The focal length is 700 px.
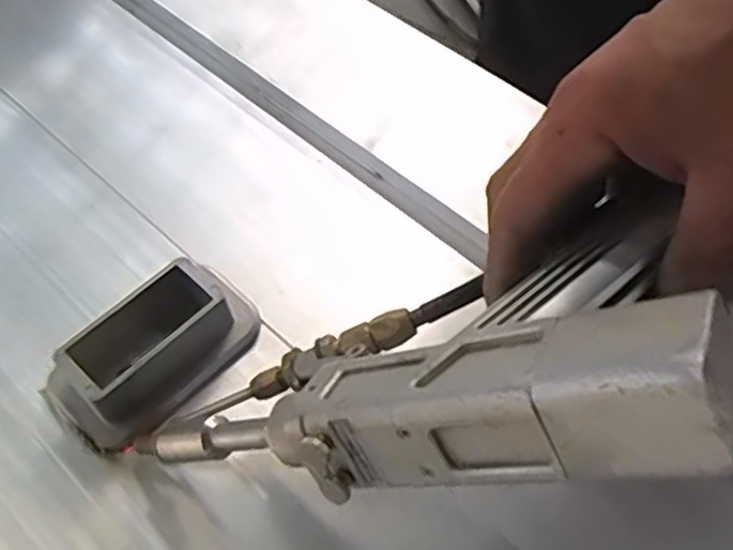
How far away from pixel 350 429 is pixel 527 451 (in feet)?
0.183

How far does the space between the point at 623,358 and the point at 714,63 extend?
91mm

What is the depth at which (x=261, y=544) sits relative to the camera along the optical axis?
11.71 inches

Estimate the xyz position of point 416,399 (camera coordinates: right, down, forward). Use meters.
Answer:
(0.015, 0.036, 0.202)

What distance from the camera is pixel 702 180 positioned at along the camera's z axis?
0.672 feet

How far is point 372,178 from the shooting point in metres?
0.413

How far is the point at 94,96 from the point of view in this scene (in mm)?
441

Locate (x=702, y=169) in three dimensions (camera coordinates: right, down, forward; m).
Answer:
(0.097, -0.031, 0.203)

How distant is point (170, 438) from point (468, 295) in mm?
137

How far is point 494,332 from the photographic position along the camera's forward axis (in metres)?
0.212

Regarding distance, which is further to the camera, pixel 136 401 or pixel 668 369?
pixel 136 401

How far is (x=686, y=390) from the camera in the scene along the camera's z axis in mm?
156

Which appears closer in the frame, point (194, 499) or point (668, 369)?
point (668, 369)

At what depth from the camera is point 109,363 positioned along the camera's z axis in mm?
339

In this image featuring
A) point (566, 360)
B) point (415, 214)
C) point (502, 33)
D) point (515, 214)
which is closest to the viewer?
point (566, 360)

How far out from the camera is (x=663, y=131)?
8.10 inches

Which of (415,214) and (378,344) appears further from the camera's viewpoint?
(415,214)

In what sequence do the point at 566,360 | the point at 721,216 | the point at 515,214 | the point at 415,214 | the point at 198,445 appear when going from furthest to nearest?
the point at 415,214, the point at 198,445, the point at 515,214, the point at 721,216, the point at 566,360

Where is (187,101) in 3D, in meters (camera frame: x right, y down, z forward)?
(-0.114, -0.111, 0.447)

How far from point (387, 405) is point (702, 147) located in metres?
0.117

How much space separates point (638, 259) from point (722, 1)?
0.256 feet

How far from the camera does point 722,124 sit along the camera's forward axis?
198mm
